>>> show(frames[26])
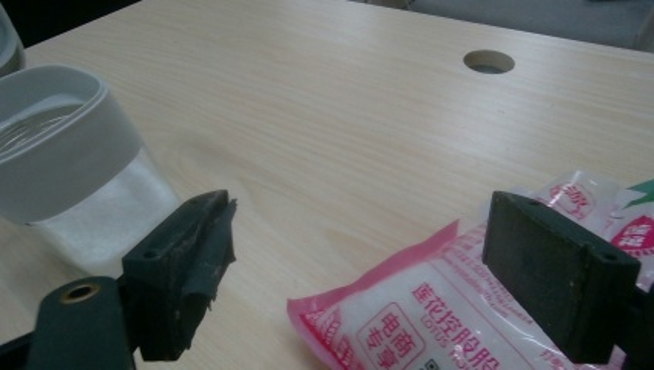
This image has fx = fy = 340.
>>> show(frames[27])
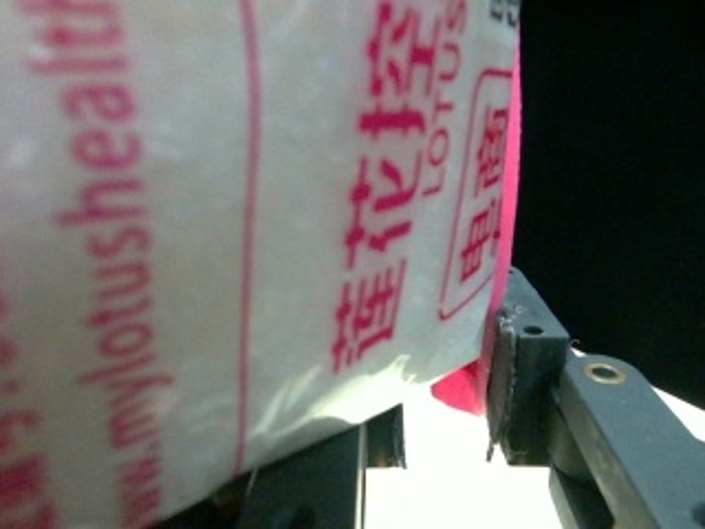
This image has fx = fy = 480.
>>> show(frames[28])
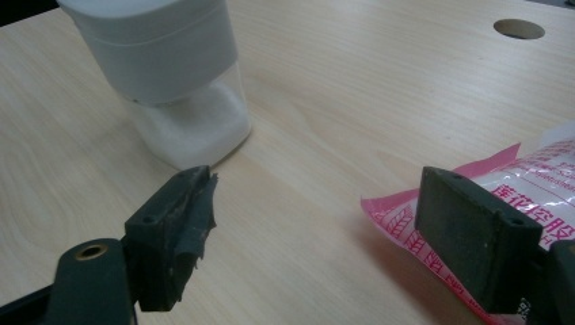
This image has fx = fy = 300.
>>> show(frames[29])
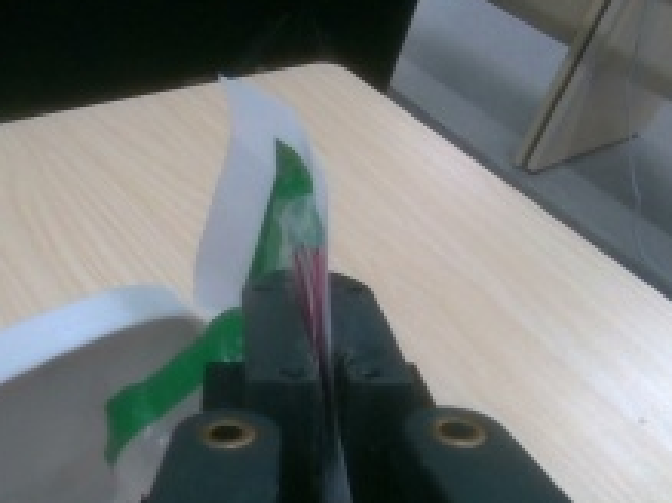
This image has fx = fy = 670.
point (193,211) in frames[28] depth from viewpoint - 80mm
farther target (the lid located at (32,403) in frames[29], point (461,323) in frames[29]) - point (461,323) in frames[29]
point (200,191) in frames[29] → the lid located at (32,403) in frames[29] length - 340mm
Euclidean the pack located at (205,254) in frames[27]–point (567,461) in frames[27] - 66mm
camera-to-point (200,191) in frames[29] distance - 450mm
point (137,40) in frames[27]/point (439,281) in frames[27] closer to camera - point (137,40) in frames[27]
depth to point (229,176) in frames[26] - 264mm
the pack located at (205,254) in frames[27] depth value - 47mm
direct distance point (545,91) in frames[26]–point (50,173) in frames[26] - 358mm
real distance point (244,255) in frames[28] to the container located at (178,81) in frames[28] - 107mm
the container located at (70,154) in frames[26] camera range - 151mm
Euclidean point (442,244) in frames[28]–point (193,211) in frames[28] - 72mm
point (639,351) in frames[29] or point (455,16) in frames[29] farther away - point (455,16) in frames[29]
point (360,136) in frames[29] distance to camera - 548mm
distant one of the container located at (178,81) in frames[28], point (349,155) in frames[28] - point (349,155) in frames[28]
